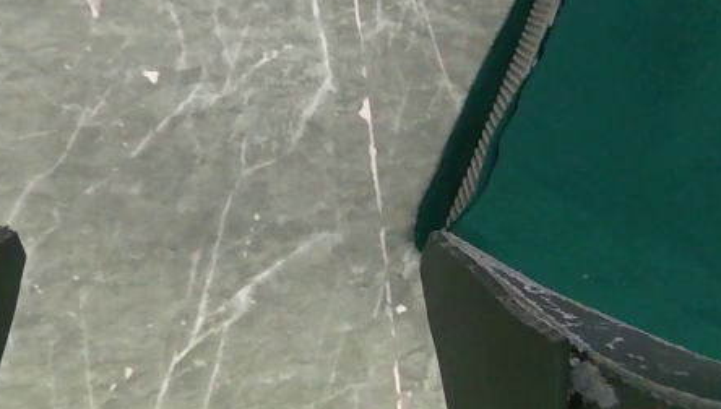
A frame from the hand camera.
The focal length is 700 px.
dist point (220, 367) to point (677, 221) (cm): 36.4
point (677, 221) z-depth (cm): 57.9
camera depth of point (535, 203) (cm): 51.0
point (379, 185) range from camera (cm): 56.9
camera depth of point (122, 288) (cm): 46.4
